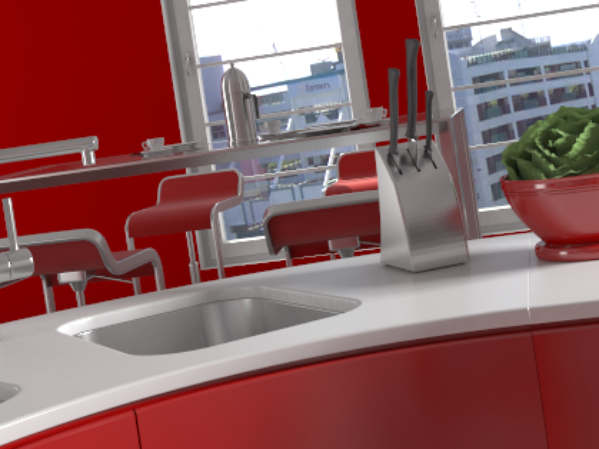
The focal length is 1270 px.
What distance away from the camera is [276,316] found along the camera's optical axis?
6.14ft

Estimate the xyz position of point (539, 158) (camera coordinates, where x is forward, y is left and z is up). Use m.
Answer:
(1.74, -0.33, 0.09)

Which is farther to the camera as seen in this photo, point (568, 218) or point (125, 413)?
point (568, 218)

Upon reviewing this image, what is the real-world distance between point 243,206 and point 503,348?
17.2 ft

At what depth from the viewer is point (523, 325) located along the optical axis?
1.46 m

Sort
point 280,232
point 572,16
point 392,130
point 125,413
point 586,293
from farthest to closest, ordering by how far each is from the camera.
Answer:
point 572,16, point 280,232, point 392,130, point 586,293, point 125,413

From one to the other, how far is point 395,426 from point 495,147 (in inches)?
199

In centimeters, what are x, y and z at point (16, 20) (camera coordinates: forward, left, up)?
(664, 150, 108)

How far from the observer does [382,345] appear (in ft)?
4.83

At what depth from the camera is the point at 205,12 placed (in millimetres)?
6576

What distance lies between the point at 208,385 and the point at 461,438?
0.97ft

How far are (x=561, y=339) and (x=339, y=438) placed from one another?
274 mm

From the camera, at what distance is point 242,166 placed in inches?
262

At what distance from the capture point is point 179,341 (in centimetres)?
192

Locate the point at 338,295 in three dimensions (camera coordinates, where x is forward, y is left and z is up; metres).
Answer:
(1.72, -0.05, -0.09)

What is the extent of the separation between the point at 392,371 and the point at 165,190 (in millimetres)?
4251

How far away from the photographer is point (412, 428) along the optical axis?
1469mm

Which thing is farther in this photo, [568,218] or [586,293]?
[568,218]

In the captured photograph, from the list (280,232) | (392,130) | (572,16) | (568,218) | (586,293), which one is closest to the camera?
(586,293)

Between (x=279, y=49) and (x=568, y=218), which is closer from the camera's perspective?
(x=568, y=218)

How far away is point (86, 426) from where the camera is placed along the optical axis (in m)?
1.33

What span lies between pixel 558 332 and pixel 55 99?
551cm

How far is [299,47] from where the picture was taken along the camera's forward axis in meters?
6.51
